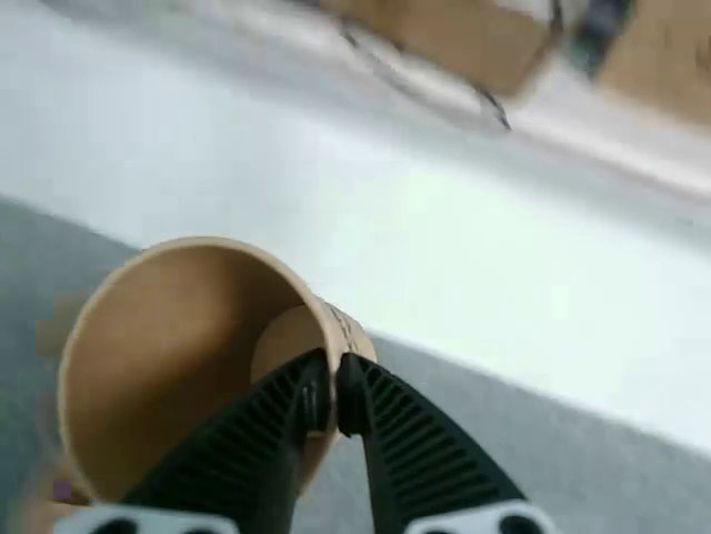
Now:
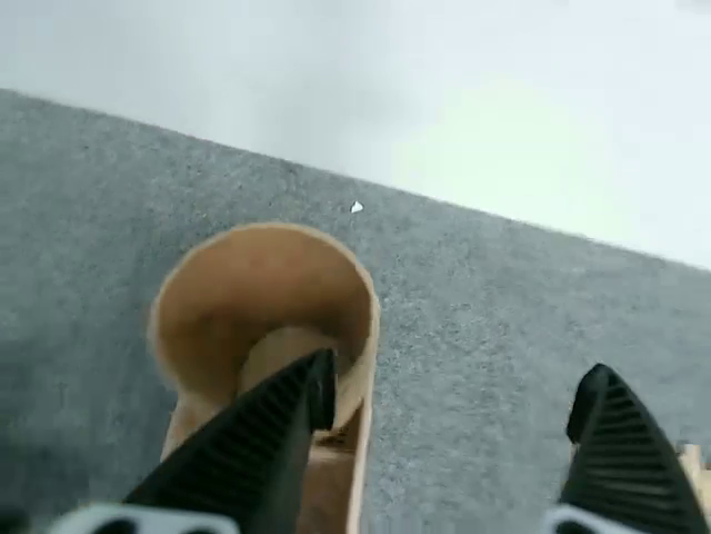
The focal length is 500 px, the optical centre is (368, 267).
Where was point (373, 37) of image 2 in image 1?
[274, 176]
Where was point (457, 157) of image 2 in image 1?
[337, 279]
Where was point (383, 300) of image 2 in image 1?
hidden
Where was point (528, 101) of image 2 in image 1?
[393, 241]
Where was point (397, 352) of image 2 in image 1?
hidden
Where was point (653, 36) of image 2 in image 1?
[479, 206]
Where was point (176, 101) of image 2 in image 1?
[86, 203]
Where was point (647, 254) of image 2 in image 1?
[487, 375]
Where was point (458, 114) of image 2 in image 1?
[339, 244]
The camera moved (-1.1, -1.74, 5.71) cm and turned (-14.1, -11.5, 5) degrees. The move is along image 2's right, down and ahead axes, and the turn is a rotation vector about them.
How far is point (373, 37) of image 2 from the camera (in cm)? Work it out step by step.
In image 1: (274, 176)
Lens distortion: small
Without the rotation = (274, 176) rotated by (14.1, 11.5, -5) degrees = (359, 48)
Shift in x = 359 - 373 = -14 px
Pixels from centre = 359 - 368 = -9 px
Depth = (focal length · move right - pixels from centre · move ahead) / shift = (500 · (-1.1) - (-9) · 5.71) / (-14) = (-550 - (-51.39)) / (-14) = -498.61 / (-14) = 35.6 cm
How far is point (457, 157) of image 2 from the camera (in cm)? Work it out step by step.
In image 1: (337, 279)
Lens distortion: small
Without the rotation = (337, 279) rotated by (14.1, 11.5, -5) degrees = (434, 152)
Shift in x = 434 - 457 = -23 px
Pixels from centre = 434 - 368 = 66 px
Depth = (focal length · move right - pixels from centre · move ahead) / shift = (500 · (-1.1) - 66 · 5.71) / (-23) = (-550 - 376.86) / (-23) = -926.86 / (-23) = 40.3 cm
